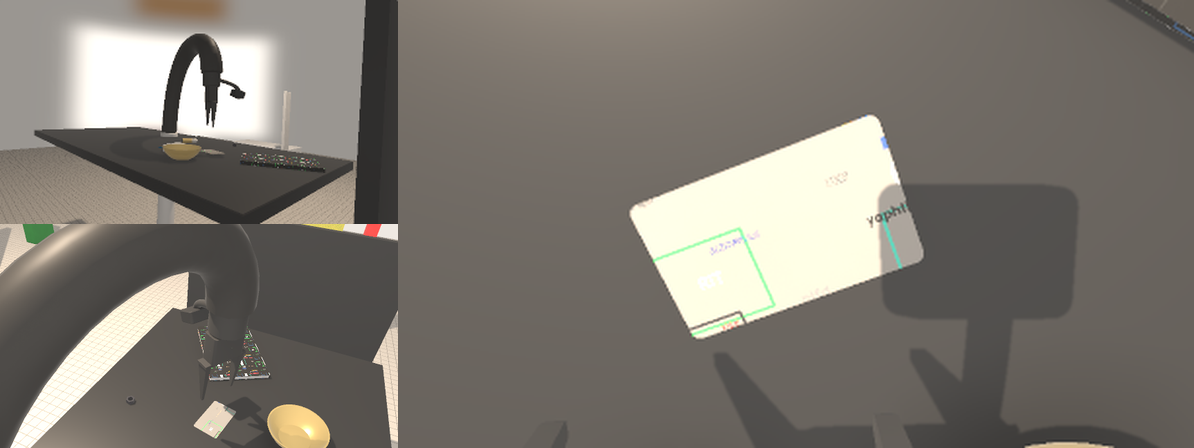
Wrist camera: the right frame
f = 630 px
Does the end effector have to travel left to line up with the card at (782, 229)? no
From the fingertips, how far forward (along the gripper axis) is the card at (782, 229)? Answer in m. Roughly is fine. 0.09
